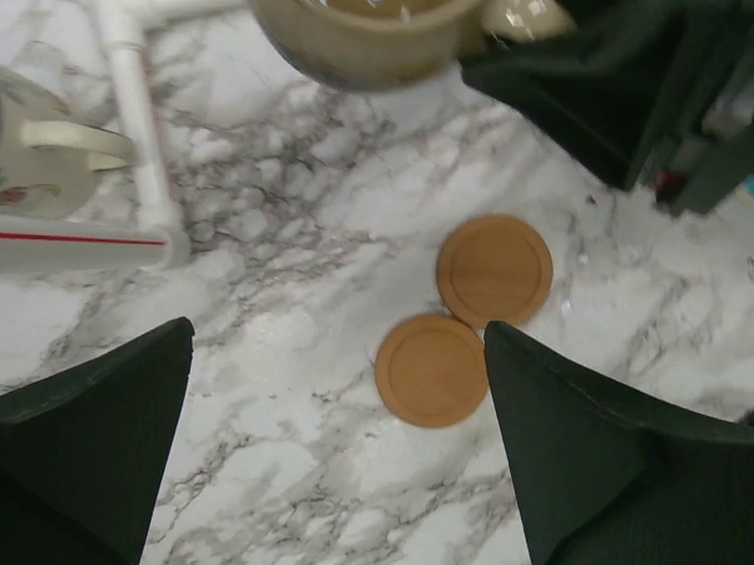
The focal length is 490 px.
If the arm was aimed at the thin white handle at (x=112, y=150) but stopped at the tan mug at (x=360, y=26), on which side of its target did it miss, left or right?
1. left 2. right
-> 2. right
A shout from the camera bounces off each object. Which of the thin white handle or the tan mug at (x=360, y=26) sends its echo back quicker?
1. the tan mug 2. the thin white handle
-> 1. the tan mug
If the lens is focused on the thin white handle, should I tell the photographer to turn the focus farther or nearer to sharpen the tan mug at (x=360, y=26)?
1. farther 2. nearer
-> 2. nearer
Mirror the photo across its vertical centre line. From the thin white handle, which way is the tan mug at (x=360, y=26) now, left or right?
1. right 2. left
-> 2. left
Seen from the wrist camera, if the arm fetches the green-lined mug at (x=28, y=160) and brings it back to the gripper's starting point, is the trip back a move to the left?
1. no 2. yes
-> 1. no
